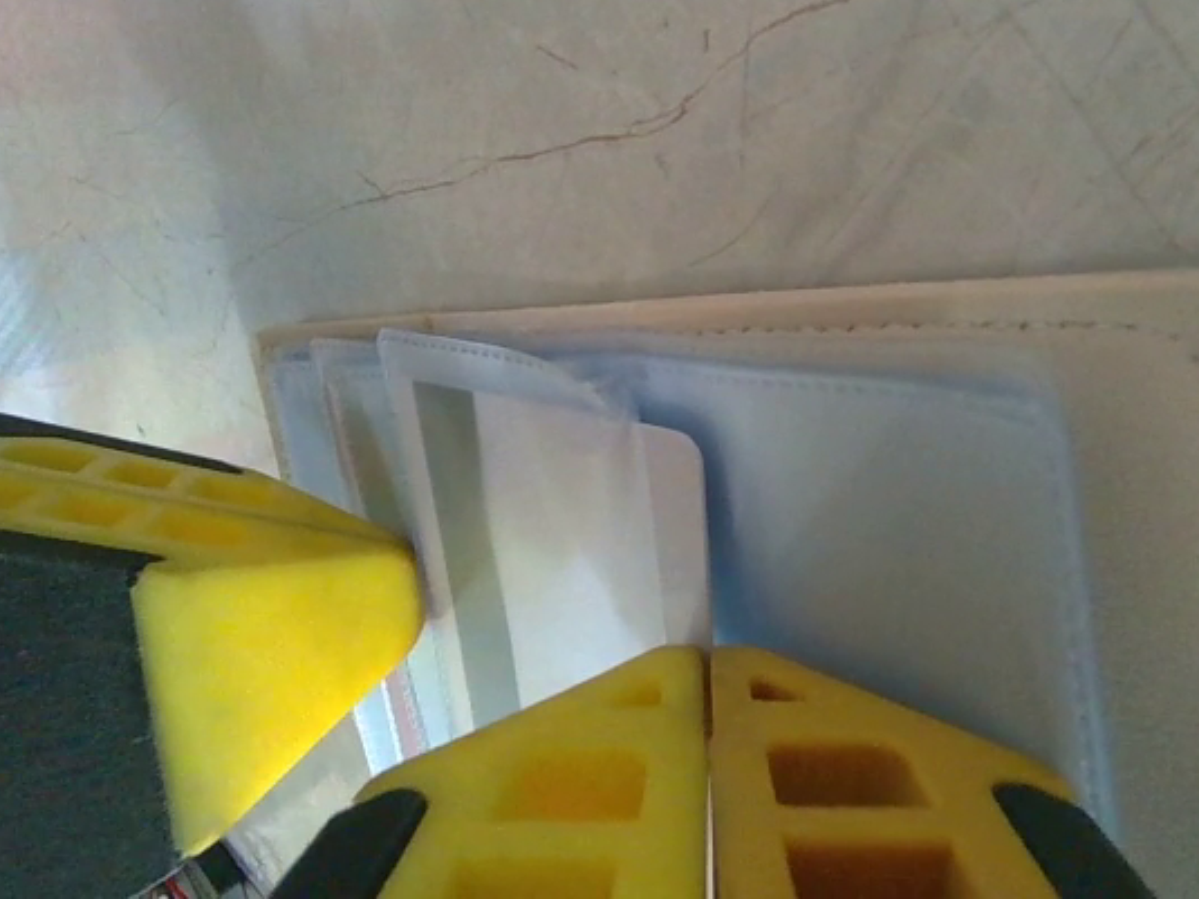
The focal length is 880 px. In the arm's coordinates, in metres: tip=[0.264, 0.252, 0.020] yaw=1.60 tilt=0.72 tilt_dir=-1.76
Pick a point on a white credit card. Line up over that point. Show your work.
White credit card: pixel (677, 530)
Where the gripper would land: (757, 656)
Gap right in the image ≈ -0.008 m
Gap up in the image ≈ 0.015 m
Image right, in the arm's axes = (cos(yaw), sin(yaw)) = (cos(1.60), sin(1.60)) = (-0.029, 1.000)
Image up, in the arm's axes = (-sin(yaw), cos(yaw)) = (-1.000, -0.029)
Move = gap right × image right + gap up × image up = -0.008 × (-0.029, 1.000) + 0.015 × (-1.000, -0.029) = (-0.015, -0.008) m
New position = tip + move = (0.264, 0.252) + (-0.015, -0.008) = (0.249, 0.244) m
Length of the move = √((-0.015)² + (-0.008)²) = 0.017 m
Lined up before moving (within 0.02 m)? 0.017 < 0.02, so yes
